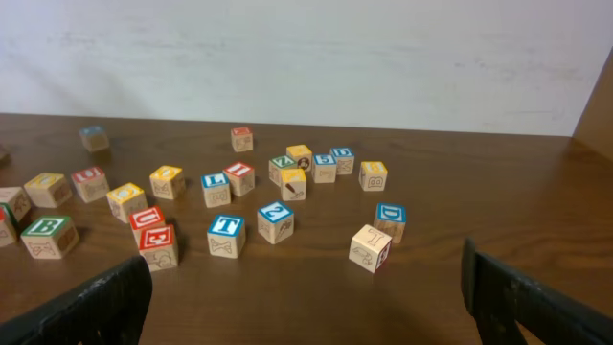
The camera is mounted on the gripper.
The lateral move that lines the hand up with the yellow-faced wooden cube at x=126, y=197 is 199 mm left.
The axial distance from the jaws to the yellow-faced wooden cube at x=126, y=197 is 228 mm.
